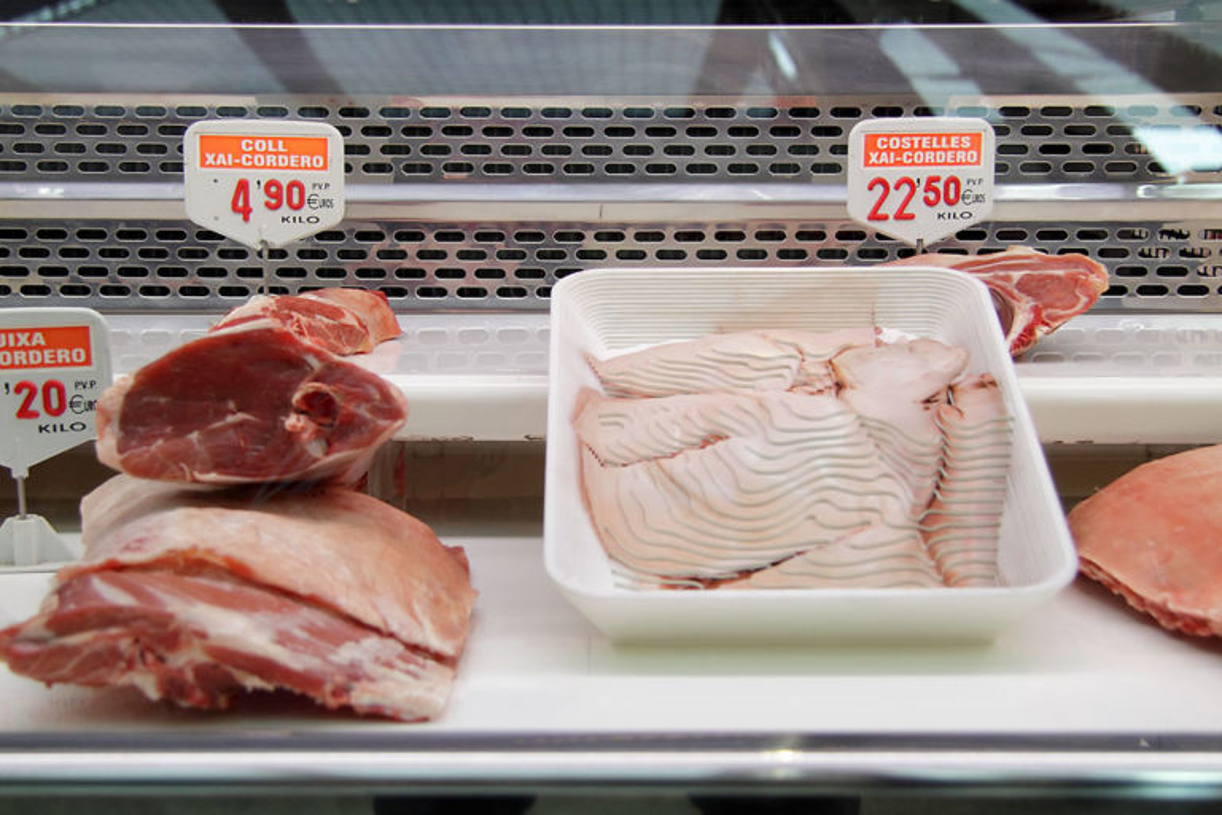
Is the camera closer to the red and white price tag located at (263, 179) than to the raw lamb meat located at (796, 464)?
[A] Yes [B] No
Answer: [B] No
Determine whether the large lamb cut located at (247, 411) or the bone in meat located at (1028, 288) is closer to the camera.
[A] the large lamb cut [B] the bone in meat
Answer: [A] the large lamb cut
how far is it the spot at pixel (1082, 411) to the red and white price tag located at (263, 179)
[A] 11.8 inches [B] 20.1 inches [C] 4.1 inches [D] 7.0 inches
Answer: [B] 20.1 inches
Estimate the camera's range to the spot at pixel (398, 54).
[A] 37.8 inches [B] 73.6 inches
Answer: [A] 37.8 inches
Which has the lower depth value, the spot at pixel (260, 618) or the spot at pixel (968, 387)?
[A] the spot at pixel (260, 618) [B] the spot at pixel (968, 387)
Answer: [A] the spot at pixel (260, 618)
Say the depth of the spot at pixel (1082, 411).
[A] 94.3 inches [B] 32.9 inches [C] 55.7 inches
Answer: [B] 32.9 inches
